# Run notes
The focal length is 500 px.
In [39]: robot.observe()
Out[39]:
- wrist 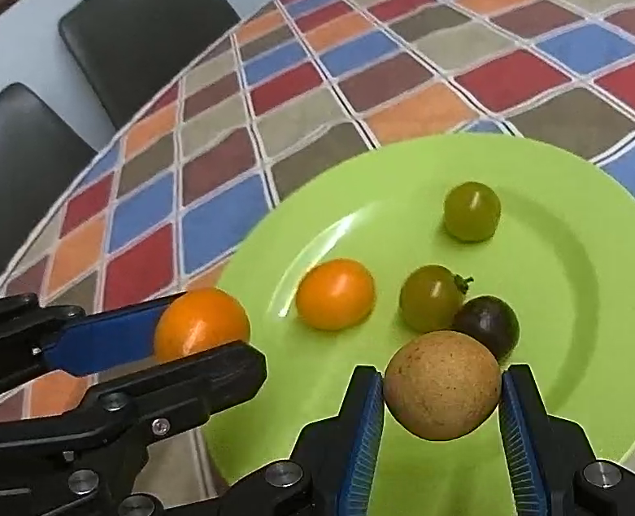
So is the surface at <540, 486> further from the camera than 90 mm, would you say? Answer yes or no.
No.
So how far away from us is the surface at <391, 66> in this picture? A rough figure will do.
Estimated at 393 mm.
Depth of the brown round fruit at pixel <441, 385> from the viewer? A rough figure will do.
I'd estimate 105 mm.
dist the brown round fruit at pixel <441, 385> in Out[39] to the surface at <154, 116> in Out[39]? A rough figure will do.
approx 513 mm
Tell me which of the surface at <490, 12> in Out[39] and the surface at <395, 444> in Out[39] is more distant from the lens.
That's the surface at <490, 12> in Out[39].
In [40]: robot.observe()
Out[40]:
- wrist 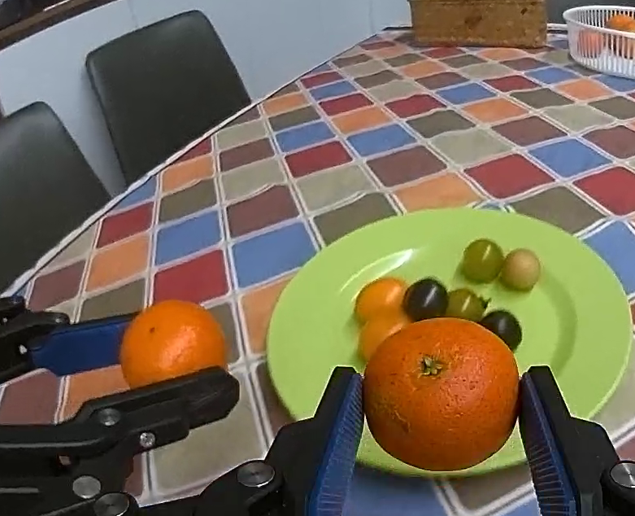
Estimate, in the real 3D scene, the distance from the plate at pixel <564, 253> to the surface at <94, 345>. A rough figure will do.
About 281 mm, straight-line.
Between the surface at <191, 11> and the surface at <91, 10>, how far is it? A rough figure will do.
roughly 267 mm
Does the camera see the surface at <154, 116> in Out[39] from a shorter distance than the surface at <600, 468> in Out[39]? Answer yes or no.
No.
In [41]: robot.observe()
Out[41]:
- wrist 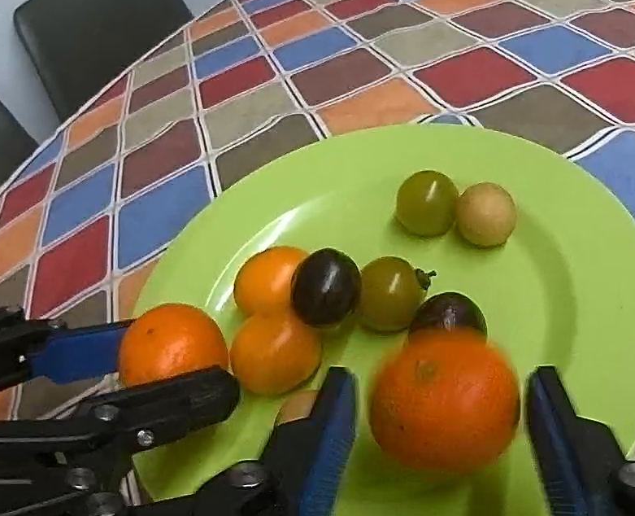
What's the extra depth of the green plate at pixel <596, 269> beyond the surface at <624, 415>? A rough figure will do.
41 mm more distance.
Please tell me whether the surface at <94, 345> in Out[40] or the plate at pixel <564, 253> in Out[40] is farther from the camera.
That's the plate at pixel <564, 253> in Out[40].
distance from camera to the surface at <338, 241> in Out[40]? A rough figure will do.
Maybe 364 mm.
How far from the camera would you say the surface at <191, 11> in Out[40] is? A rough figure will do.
Around 1112 mm.
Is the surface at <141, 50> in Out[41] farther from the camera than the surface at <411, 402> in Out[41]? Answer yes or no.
Yes.
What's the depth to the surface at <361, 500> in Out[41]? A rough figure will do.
The depth is 143 mm.
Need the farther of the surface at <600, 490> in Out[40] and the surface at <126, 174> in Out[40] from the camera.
the surface at <126, 174> in Out[40]
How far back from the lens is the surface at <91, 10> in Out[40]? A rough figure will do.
It's about 937 mm away.
